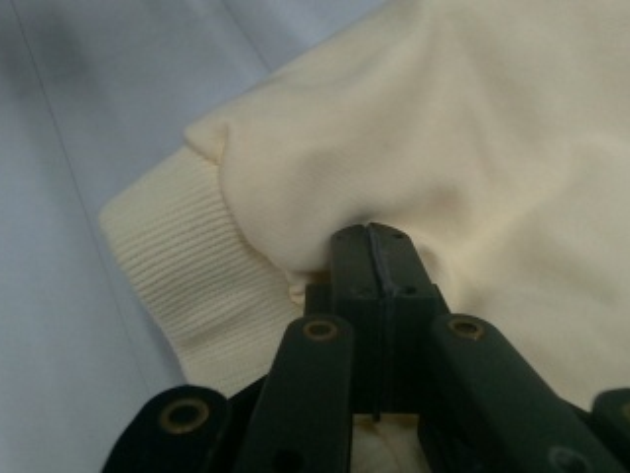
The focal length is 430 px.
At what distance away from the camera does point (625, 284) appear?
12.3cm

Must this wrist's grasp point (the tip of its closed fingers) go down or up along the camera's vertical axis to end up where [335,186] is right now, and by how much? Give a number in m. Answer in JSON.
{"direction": "up", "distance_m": 0.021}

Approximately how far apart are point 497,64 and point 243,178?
3.84 inches

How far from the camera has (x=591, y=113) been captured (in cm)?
14.6

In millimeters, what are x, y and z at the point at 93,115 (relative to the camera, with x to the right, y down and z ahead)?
(-96, -52, 186)

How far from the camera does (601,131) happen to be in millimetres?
146

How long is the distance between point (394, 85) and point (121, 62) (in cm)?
14.3

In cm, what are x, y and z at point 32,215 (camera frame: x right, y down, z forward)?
(-11.0, -0.8, 16.8)

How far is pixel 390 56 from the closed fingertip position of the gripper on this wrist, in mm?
62

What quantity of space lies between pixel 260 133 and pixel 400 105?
42 mm

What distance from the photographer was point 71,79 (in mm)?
196

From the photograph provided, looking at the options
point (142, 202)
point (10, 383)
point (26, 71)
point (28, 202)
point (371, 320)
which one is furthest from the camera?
point (26, 71)

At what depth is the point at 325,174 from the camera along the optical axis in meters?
0.106

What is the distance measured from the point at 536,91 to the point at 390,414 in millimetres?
118

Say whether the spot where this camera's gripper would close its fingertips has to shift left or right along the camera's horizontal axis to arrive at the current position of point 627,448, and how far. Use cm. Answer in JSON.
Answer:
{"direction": "right", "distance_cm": 2.8}

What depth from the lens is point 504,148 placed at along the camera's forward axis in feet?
0.456

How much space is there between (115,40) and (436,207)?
6.91 inches

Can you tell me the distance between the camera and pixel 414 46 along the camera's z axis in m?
0.126

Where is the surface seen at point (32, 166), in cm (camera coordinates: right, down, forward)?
(-11.6, -2.9, 17.8)

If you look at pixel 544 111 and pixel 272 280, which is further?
pixel 544 111

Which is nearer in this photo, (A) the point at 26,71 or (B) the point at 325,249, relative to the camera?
(B) the point at 325,249

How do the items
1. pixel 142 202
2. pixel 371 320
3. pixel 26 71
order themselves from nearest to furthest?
1. pixel 371 320
2. pixel 142 202
3. pixel 26 71

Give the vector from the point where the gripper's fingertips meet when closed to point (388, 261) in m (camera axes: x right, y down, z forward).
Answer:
(0.004, -0.003, -0.022)

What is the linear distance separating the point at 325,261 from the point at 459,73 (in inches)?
3.05

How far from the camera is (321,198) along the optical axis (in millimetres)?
106

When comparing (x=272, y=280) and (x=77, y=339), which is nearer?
(x=272, y=280)

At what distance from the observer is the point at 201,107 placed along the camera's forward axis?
18.4 cm
